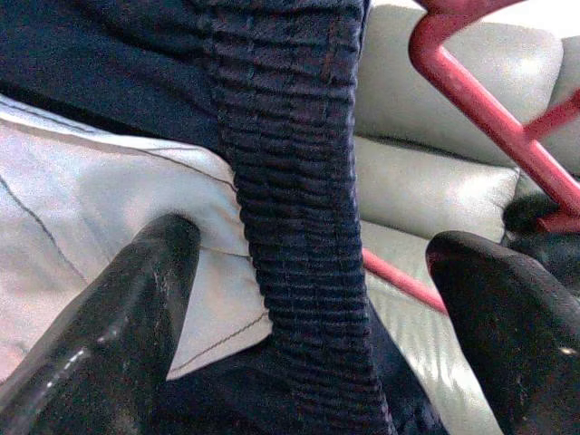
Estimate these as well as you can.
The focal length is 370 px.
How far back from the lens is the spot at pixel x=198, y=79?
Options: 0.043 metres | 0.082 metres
0.082 metres
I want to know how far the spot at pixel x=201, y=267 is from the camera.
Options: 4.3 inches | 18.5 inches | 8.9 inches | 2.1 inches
4.3 inches
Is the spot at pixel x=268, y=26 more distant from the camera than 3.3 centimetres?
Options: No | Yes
Yes
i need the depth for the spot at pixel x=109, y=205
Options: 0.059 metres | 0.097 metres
0.097 metres
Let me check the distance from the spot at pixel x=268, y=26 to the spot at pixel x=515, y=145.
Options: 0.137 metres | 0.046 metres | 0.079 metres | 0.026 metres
0.079 metres
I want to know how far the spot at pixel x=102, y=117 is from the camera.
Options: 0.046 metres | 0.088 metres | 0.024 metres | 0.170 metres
0.088 metres
